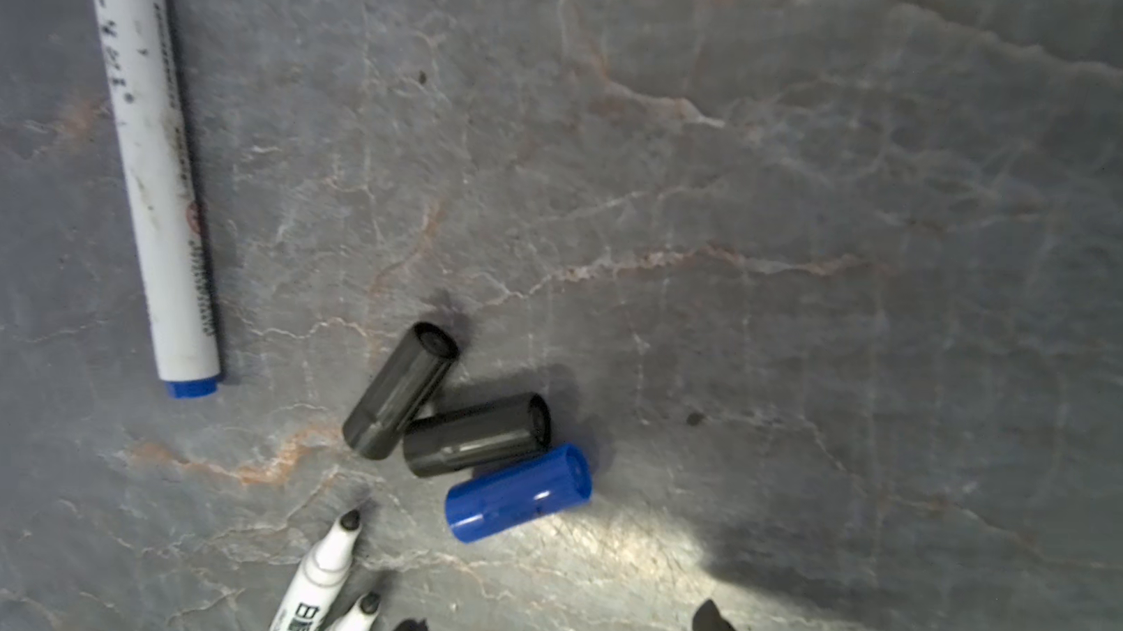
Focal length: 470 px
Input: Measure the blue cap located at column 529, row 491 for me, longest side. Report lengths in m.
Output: 0.036m.
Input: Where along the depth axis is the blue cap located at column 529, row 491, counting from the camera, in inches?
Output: 4.1in.
